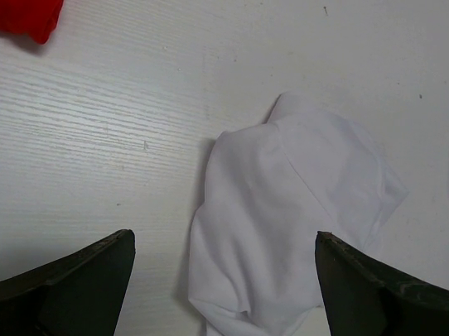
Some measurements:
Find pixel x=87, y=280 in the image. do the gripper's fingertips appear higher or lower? Higher
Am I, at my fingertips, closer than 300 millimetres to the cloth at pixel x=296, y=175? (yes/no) Yes
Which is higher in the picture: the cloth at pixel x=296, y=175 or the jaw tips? The cloth at pixel x=296, y=175
